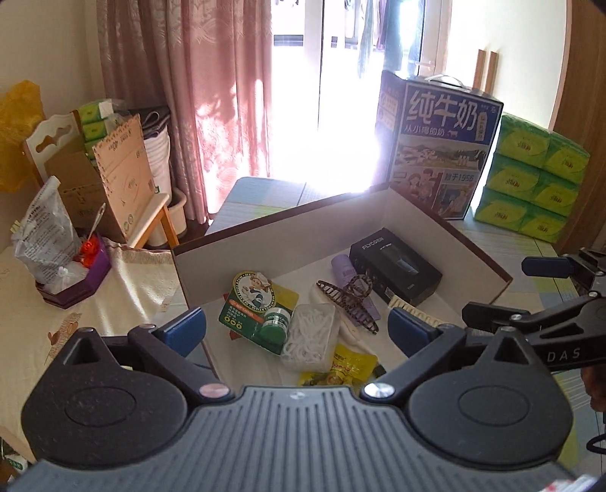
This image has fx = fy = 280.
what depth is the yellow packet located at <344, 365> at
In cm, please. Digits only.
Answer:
31.1
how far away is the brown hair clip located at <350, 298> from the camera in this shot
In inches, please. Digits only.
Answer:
14.2
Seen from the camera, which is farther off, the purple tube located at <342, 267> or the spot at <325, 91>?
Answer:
spot at <325, 91>
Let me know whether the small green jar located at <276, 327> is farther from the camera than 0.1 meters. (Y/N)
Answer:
Y
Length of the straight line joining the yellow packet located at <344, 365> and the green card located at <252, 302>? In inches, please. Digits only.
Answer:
5.5
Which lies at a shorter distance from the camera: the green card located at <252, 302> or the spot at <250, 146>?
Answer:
green card located at <252, 302>
